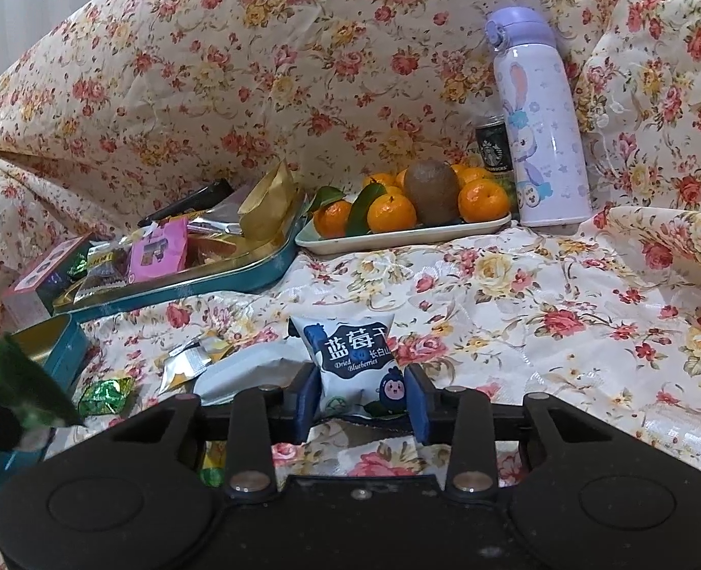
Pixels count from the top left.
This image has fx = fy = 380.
What's the as-the-crow-flies distance from the spot at pixel (596, 243) to the dark can near (492, 148)? Use centimeters.
Estimated: 14.1 centimetres.
How much further from the camera does the dark can near (492, 148) appear to be than the spot at pixel (66, 380)? Use centimeters.
Roughly 9.4 centimetres farther from the camera.
Which object, the spot at pixel (115, 274) or the purple bottle near (540, 123), has more distance to the camera?
The spot at pixel (115, 274) is the more distant one.
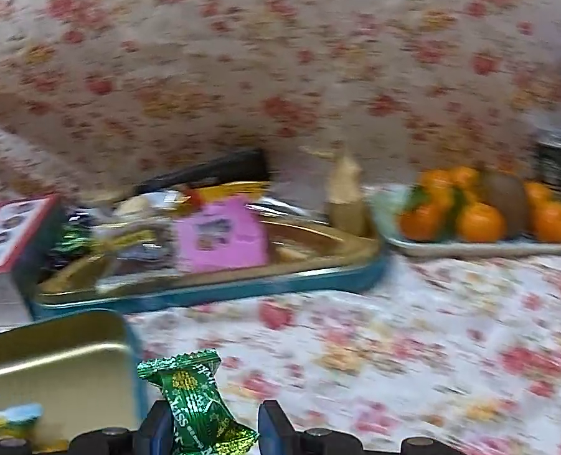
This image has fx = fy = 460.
What's the as-the-crow-flies distance from the spot at pixel (278, 283) to the green foil candy near (201, 413)? Use centimeters.
Estimated: 20.8 centimetres.
How much further from the camera does the spot at pixel (240, 350) appear to be than the spot at pixel (377, 412)? Use centimeters.
Roughly 6.3 centimetres farther from the camera.
Which object, the green foil candy near (201, 413) or the spot at pixel (286, 382), has more distance to the camera?
The spot at pixel (286, 382) is the more distant one.
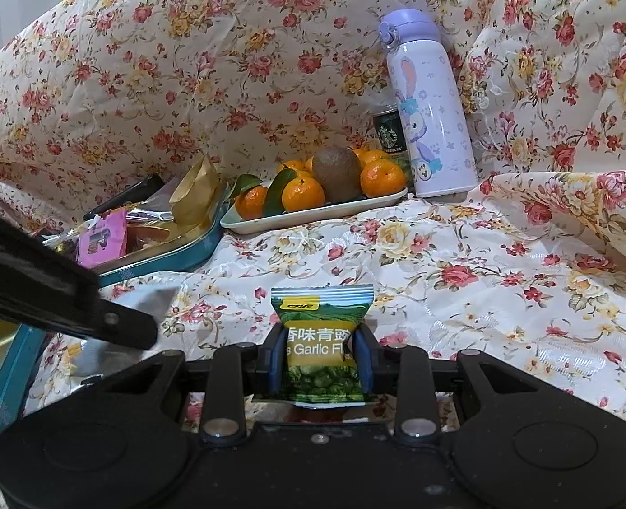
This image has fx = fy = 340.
What's the as-the-crow-flies distance from the spot at pixel (302, 497) to the green garlic pea packet near (321, 336)? Use centimeters.
Estimated: 8.9 centimetres.
How much further from the camera does the spot at pixel (405, 21) appear to be than the spot at pixel (423, 398)? Use centimeters.
Roughly 19.4 centimetres farther from the camera.
Which object, the green garlic pea packet near (321, 336) or the spot at pixel (275, 352), has more distance to the camera?
The green garlic pea packet near (321, 336) is the more distant one.
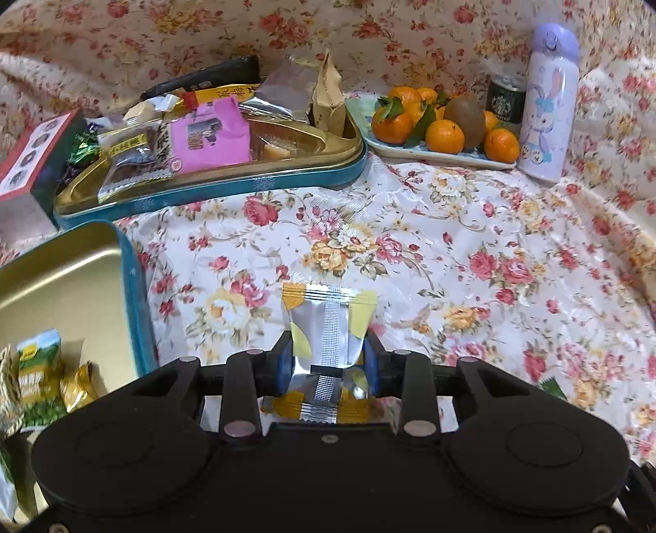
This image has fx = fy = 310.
What's the as-the-crow-flies distance from the dark can near (506, 99) to the kiwi near (466, 120)? Use centimeters.
Estimated: 9.0 centimetres.
Which object, the spot at pixel (562, 375) or the kiwi near (466, 120), has more distance to the camera?
The kiwi near (466, 120) is the more distant one.
